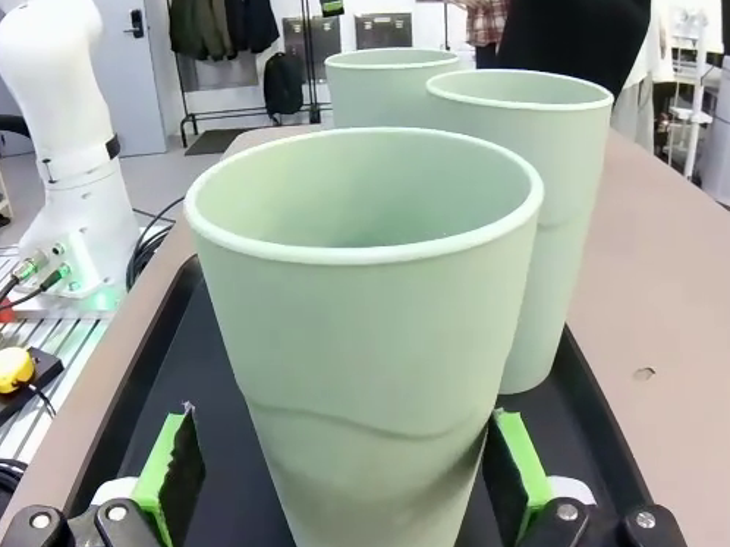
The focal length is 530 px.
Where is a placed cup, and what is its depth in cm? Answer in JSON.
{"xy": [365, 251], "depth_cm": 9.2}
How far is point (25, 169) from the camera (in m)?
3.846
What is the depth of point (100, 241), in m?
0.645
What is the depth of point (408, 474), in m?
0.128
